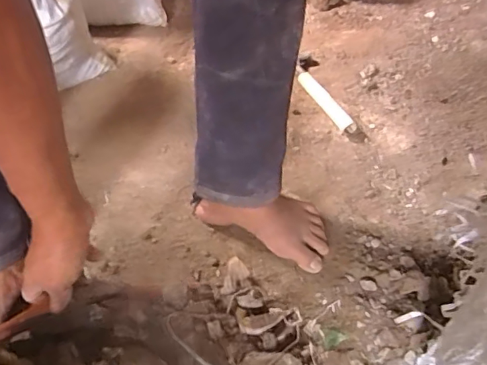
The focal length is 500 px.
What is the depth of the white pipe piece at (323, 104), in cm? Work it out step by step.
Opposite edges: (298, 69), (352, 132)
Physical span ≈ 16.4 cm
Apparent span = √((352 - 298)² + (132 - 69)²) = 83 px
Distance = focal length × physical span / apparent span = 500 × 16.4 / 83 = 98.8 cm
